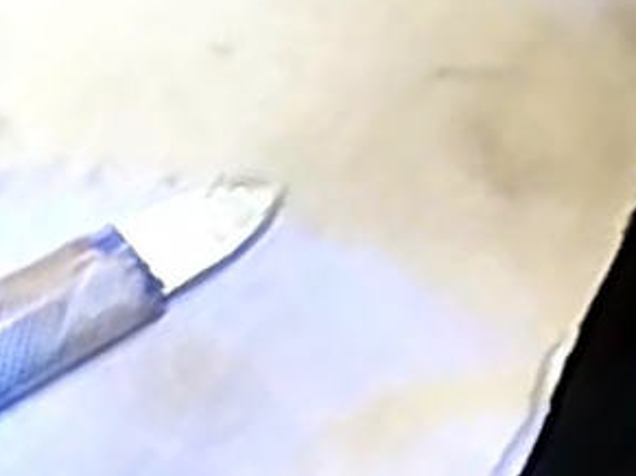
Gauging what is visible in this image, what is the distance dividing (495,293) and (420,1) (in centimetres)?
9.0

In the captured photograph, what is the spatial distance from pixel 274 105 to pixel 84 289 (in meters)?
0.080

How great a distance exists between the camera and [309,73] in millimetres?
461

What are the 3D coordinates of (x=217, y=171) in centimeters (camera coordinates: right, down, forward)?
(-2.7, -1.8, 44.3)

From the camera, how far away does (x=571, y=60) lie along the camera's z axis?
48.3cm

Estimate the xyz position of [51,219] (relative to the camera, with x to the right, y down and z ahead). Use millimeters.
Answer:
(-68, -5, 427)

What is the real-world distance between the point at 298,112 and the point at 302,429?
0.293ft

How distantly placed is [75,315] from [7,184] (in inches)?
1.82

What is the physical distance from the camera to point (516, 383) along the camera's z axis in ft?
1.417

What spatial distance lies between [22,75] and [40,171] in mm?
30

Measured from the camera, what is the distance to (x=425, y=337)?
1.425 feet

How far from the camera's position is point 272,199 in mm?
443

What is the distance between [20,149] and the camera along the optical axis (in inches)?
17.11

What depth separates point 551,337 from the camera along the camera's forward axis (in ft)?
1.437

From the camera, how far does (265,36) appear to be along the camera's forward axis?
1.519ft

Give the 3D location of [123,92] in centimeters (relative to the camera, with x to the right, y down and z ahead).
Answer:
(-5.2, -3.9, 44.7)

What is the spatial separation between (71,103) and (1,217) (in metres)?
0.038

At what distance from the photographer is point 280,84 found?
0.458 meters
